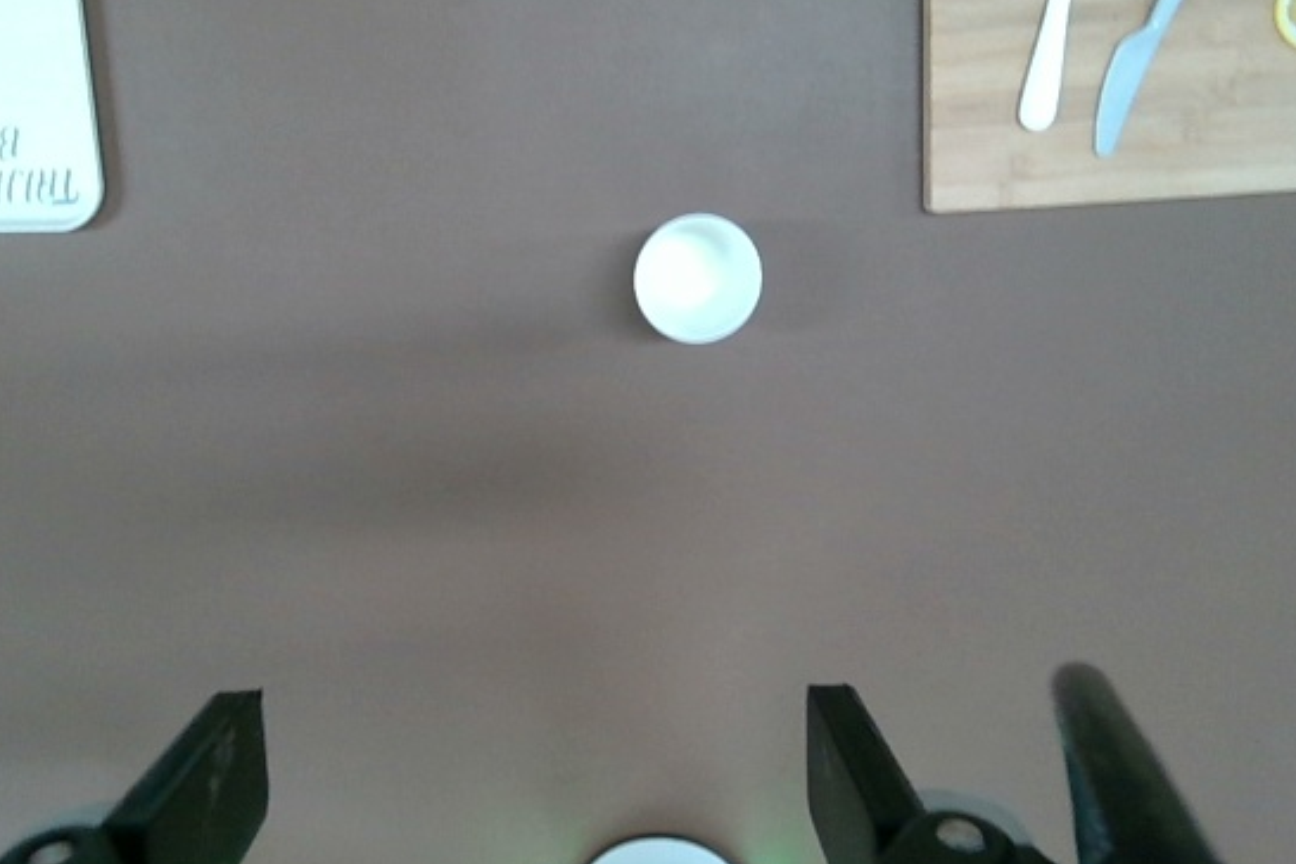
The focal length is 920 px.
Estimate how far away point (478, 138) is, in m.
0.623
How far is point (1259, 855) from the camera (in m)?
0.707
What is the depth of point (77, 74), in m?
0.623
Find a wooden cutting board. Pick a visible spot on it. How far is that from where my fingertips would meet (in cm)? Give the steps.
Where the fingertips would meet: at (536, 701), depth ~ 16.4 cm
Wooden cutting board: at (1237, 112), depth ~ 58.6 cm
Forward = object depth - fingertip depth = 58.6 - 16.4 = 42.2 cm
Right of the fingertips ~ 42.4 cm
Down from the fingertips ~ -22.4 cm
Distance = sqrt(forward**2 + right**2 + down**2) = sqrt(42.2**2 + 42.4**2 + (-22.4)**2) = 63.9 cm
